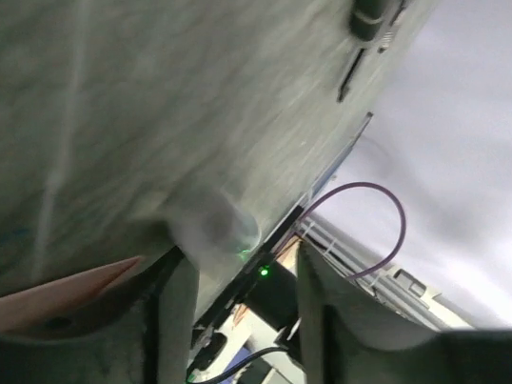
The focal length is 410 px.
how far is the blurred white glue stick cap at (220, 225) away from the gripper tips Distance is 1.9 cm.
